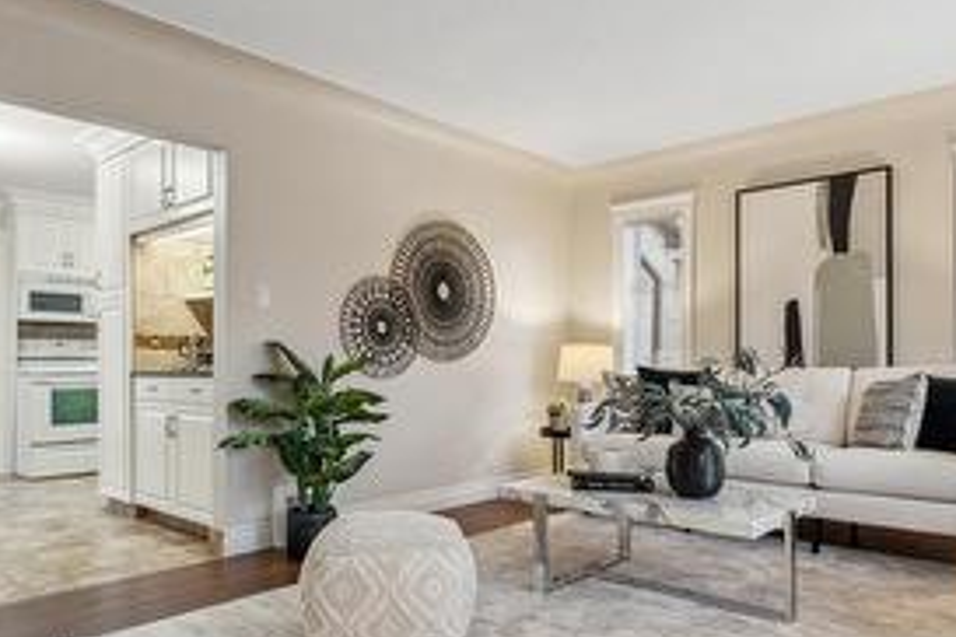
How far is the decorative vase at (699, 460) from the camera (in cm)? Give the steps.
Opposite edges: (695, 429), (695, 500)
Real size ≈ 28.0 cm
Apparent size = 500 − 429 = 71 px
Focal length ≈ 740 px
Distance from the camera = focal length × real size / apparent size = 740 × 28.0 / 71 = 291.8 cm
